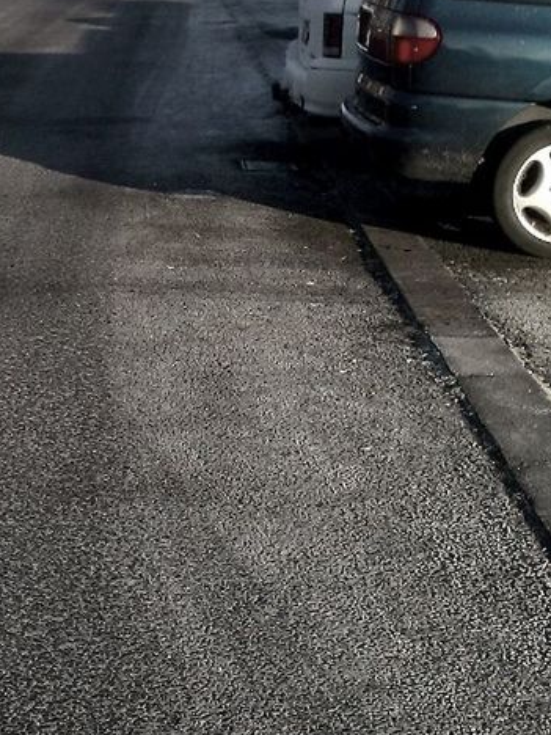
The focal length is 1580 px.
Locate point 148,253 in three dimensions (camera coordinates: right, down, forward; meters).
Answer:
(-0.65, -0.58, 8.13)

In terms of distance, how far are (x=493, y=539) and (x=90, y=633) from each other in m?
1.24

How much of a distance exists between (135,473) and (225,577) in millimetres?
811

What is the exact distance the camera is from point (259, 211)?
9324 mm

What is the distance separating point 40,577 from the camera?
420 cm

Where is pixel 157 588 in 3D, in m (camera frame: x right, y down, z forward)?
(-0.31, 0.57, 4.16)

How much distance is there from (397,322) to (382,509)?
2.19 meters

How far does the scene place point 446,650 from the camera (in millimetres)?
3877

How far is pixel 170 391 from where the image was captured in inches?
228

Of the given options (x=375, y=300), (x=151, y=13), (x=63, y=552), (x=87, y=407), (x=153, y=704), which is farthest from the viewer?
(x=151, y=13)

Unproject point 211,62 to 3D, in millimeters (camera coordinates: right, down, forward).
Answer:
(-773, -3702, 19012)

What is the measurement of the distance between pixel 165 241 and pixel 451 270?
163 cm

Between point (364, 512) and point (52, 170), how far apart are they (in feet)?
21.6

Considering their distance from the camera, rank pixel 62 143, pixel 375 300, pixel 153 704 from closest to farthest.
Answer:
pixel 153 704, pixel 375 300, pixel 62 143

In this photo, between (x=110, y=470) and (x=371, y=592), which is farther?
(x=110, y=470)

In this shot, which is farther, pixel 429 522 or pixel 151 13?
pixel 151 13

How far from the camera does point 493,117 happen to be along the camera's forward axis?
7.60 m

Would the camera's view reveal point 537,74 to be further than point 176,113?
No

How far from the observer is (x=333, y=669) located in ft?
12.3

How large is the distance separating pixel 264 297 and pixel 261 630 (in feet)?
11.2

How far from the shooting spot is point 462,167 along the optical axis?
25.3 feet

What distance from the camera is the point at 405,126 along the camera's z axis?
25.2 ft

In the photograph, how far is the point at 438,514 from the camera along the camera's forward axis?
15.4ft
